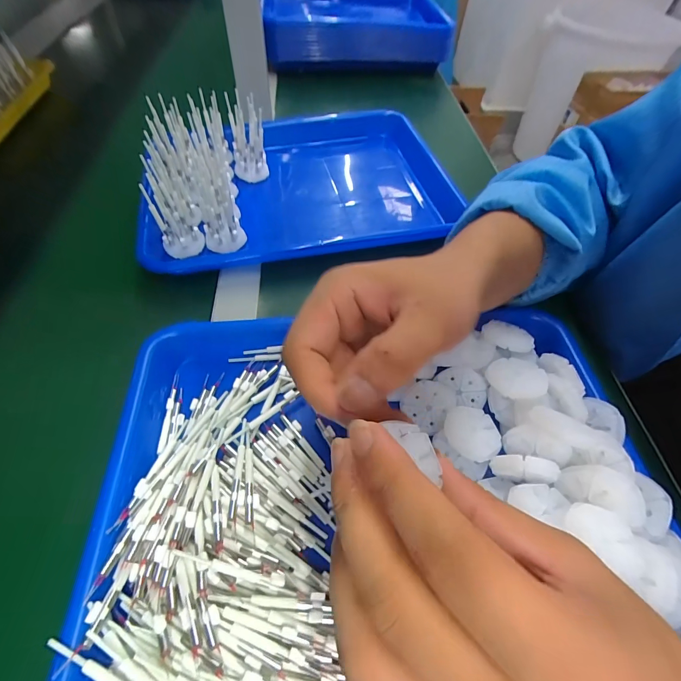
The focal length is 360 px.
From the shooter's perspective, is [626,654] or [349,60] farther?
[349,60]

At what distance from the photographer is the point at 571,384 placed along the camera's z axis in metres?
0.243

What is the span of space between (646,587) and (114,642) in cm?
26.2

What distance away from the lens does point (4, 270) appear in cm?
55.8

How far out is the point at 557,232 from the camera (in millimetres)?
260

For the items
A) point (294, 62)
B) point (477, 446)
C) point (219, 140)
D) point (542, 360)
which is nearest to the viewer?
point (477, 446)

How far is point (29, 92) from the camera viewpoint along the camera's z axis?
48.0cm

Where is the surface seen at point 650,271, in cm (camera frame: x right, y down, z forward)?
(21.8, -4.8, 25.4)

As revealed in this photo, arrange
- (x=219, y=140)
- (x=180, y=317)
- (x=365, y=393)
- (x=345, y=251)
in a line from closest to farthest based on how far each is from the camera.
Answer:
(x=365, y=393) → (x=345, y=251) → (x=219, y=140) → (x=180, y=317)

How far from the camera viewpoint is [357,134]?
0.493 m

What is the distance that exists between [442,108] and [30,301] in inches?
34.13

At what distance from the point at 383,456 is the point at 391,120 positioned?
505mm

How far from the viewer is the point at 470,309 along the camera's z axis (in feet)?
0.624

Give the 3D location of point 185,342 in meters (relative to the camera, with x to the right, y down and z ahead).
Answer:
(-0.119, 0.001, 0.278)

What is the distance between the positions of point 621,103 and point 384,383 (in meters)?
1.926

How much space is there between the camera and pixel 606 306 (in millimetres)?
300

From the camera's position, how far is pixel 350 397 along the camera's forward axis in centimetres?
15.7

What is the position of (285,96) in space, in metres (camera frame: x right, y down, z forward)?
(-0.103, -0.461, 0.686)

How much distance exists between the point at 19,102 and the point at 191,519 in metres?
0.587

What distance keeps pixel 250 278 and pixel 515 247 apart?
0.754 ft

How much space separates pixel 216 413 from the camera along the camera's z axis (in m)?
0.258

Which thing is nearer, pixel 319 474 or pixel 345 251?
pixel 319 474
